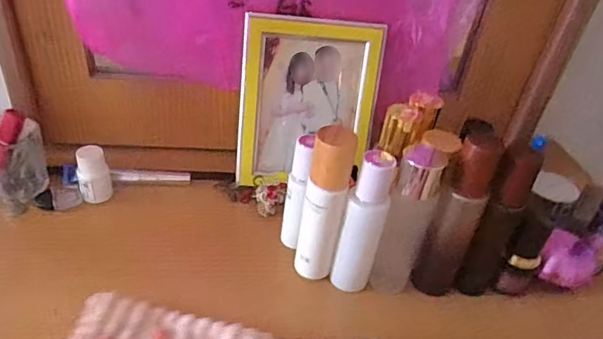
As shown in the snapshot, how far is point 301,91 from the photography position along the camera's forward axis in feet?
2.06

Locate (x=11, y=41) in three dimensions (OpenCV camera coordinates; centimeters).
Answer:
(-33.3, -14.6, 55.2)

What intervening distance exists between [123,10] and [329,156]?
0.27 m

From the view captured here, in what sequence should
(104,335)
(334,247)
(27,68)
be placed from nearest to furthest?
(104,335) < (334,247) < (27,68)

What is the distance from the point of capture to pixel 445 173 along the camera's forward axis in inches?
18.92

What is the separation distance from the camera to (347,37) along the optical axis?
1.996 ft

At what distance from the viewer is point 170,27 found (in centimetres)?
55.3

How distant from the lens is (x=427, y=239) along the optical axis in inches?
20.44

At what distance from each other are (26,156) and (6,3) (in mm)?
170

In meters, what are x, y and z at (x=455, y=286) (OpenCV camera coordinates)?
(0.173, 0.132, 0.554)

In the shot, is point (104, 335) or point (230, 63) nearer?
point (104, 335)

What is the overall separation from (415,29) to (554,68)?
0.637 feet

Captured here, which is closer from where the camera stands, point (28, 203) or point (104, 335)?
point (104, 335)

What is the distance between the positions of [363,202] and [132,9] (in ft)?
1.04

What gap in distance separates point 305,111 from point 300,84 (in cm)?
3.4

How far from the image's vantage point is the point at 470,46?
2.160ft

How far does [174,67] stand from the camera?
1.882ft

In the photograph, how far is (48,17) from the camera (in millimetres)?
553

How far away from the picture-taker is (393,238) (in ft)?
1.69

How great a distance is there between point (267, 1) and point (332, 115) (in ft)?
0.52

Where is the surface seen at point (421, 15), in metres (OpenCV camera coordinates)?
(0.143, -0.183, 0.604)

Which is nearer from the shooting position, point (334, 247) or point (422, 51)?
point (334, 247)

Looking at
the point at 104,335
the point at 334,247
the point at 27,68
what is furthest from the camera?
the point at 27,68
